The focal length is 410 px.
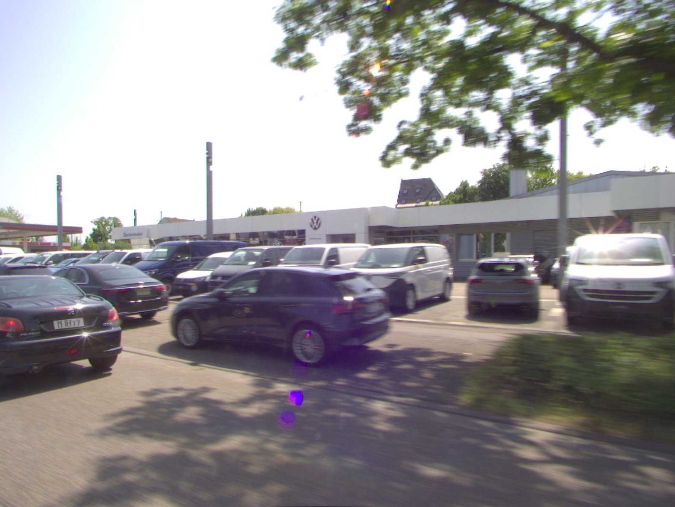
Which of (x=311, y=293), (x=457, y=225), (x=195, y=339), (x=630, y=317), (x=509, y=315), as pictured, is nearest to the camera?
(x=311, y=293)

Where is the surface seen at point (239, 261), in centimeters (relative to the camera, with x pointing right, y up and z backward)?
(-348, -26, -1459)

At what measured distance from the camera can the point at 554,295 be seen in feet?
50.9

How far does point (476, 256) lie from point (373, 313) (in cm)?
2102

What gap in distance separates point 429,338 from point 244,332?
366cm

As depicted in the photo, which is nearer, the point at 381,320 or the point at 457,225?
the point at 381,320

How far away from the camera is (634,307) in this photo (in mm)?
8173

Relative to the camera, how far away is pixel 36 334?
14.8 feet

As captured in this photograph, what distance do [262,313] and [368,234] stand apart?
64.6 feet

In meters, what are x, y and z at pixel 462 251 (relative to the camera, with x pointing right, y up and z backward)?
(8.57, 0.14, -28.79)

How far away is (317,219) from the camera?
27260 mm

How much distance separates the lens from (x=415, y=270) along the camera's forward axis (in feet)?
39.1

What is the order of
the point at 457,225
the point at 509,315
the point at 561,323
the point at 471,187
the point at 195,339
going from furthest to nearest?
the point at 471,187, the point at 457,225, the point at 509,315, the point at 561,323, the point at 195,339

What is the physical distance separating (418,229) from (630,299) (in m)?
19.6

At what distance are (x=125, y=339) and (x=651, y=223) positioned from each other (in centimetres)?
1918

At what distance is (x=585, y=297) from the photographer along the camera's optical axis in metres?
8.71

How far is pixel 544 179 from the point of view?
856 cm

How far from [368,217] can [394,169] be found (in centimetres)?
1680

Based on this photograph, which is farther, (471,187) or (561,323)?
(471,187)

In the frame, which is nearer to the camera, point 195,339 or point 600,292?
point 195,339

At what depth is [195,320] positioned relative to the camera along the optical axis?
24.1 feet

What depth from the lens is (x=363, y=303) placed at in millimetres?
6152

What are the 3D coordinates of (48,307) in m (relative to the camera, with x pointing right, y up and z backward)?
(-3.35, -0.60, -4.67)
